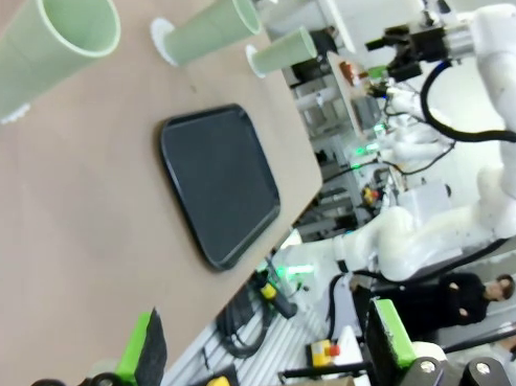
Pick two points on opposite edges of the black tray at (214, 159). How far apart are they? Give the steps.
Actual span ≈ 26.0 cm
Edge pixels: (196, 113), (248, 246)
Span in the image = √((248 − 196)² + (246 − 113)²) = 143 px
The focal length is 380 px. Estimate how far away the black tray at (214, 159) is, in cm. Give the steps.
Distance = focal length × actual span ÷ span in the image = 380 × 26.0 ÷ 143 = 69.1 cm
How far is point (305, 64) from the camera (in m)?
3.022
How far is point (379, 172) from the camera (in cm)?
262.1
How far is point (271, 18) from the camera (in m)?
3.713
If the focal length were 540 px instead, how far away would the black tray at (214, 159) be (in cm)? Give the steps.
Distance = focal length × actual span ÷ span in the image = 540 × 26.0 ÷ 143 = 98.2 cm
